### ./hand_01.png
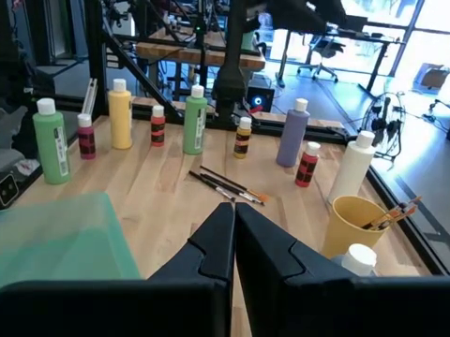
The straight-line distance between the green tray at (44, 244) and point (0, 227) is 6.4 cm.
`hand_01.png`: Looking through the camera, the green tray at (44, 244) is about 45.3 cm away.
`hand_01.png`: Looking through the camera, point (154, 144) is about 75.6 cm away.
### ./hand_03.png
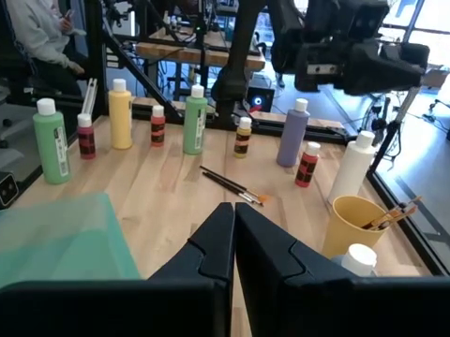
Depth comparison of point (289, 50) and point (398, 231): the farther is point (398, 231).
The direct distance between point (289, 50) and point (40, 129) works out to 45.1 cm.
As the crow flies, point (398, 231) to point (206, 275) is 64.4 cm.
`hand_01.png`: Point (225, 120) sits 88.4 cm from the camera.
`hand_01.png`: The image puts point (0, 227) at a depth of 42.1 cm.
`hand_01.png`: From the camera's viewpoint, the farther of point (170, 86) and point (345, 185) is point (170, 86).
